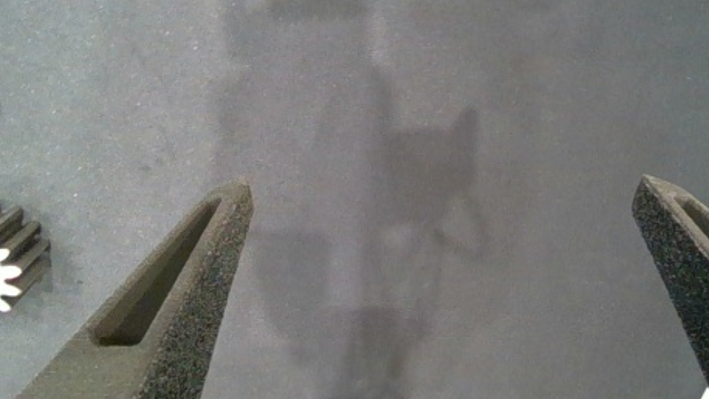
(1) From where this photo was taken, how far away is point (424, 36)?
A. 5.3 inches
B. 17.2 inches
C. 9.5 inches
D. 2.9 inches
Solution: C. 9.5 inches
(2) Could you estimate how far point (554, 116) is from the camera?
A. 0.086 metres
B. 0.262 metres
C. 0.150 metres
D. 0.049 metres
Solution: B. 0.262 metres
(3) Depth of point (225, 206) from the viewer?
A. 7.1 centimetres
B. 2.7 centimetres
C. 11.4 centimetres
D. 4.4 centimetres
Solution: C. 11.4 centimetres
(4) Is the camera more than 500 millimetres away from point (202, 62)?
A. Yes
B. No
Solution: B. No
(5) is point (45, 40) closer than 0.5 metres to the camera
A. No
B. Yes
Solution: B. Yes
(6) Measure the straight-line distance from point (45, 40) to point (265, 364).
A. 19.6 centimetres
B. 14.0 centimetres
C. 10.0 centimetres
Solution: A. 19.6 centimetres
